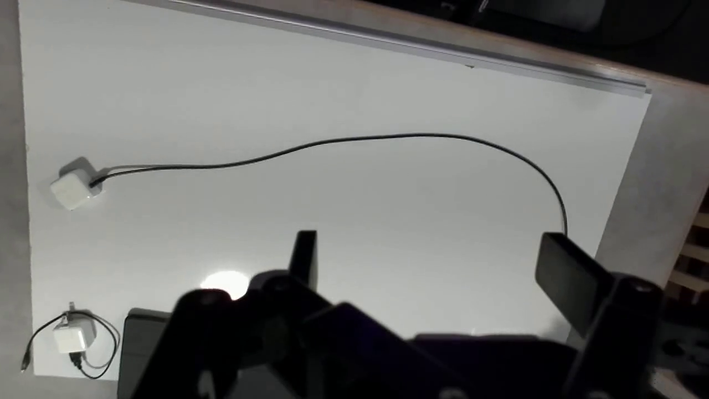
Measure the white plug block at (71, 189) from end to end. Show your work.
Physical size: about 5.5 cm
Edge pixels: (57, 199), (90, 178)
Apparent size = sqrt((90 - 57)^2 + (199 - 178)^2) = 39 px
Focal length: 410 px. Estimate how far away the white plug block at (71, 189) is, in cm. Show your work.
Distance from the camera = focal length * physical size / apparent size = 410 * 5.5 / 39 = 57.8 cm
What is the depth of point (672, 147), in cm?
65.6
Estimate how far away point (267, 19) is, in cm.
53.8
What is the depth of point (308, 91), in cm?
57.8
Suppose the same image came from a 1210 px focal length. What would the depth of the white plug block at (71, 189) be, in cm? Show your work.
Distance from the camera = focal length * physical size / apparent size = 1210 * 5.5 / 39 = 170.6 cm
